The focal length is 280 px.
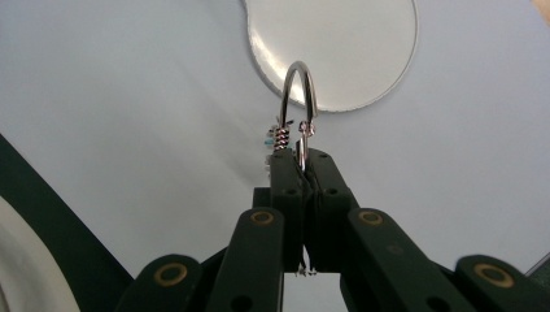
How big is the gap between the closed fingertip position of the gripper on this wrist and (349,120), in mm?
195

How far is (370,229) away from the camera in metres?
0.07

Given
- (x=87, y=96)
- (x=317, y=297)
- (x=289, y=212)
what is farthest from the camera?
(x=317, y=297)

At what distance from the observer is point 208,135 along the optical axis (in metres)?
0.28

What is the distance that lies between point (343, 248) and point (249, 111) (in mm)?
219

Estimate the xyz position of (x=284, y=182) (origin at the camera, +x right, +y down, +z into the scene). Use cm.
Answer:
(0.3, 0.9, 8.9)

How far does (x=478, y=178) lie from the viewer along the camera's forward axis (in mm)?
302

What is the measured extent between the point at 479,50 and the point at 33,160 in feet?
1.53

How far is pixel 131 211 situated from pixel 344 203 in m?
0.26

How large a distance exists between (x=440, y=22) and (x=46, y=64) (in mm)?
397

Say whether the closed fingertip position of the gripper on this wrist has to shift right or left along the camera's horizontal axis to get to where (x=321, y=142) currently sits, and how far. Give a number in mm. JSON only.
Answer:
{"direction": "right", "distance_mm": 39}

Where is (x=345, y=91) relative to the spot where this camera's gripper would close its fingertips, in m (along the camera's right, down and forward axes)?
(0.062, -0.070, 0.167)

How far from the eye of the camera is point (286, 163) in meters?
0.12

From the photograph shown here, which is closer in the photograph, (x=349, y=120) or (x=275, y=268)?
(x=275, y=268)

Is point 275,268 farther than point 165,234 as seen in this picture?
No

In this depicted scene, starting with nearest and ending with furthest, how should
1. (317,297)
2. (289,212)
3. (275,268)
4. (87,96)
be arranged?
(275,268) → (289,212) → (87,96) → (317,297)

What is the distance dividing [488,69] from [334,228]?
322mm

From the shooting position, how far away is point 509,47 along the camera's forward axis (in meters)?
0.30

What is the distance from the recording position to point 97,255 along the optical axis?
0.29 metres

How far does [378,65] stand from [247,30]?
13.6 centimetres

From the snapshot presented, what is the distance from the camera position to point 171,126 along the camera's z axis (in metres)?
0.28

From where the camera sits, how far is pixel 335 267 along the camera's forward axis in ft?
0.27

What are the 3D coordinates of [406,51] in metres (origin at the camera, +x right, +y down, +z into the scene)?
(0.135, -0.106, 0.287)

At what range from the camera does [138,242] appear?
28.1 cm

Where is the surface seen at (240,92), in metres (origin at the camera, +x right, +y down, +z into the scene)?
(-0.034, -0.063, 0.282)

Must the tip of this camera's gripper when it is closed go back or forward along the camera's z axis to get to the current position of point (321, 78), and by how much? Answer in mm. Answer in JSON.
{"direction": "forward", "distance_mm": 165}

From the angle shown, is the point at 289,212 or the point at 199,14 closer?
the point at 289,212
